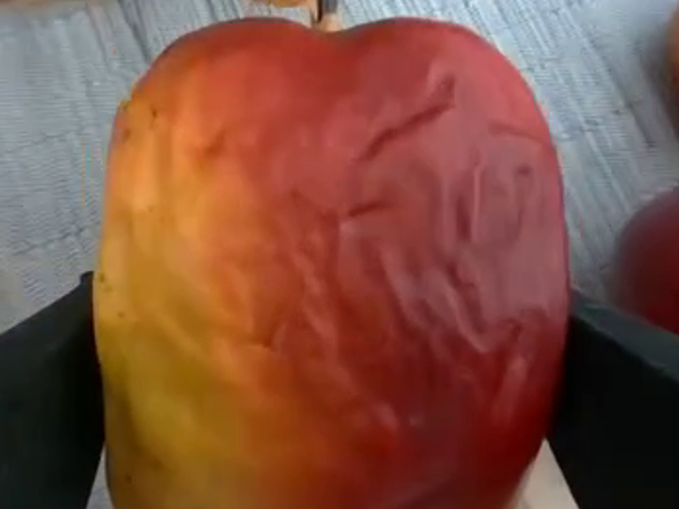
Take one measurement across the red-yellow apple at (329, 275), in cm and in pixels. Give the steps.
Real size ~ 6.1 cm
Opposite edges: (95, 275), (567, 275)
Size in pixels = 567 - 95 = 472 px
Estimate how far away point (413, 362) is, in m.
0.071
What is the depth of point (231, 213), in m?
0.071
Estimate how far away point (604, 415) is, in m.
0.080
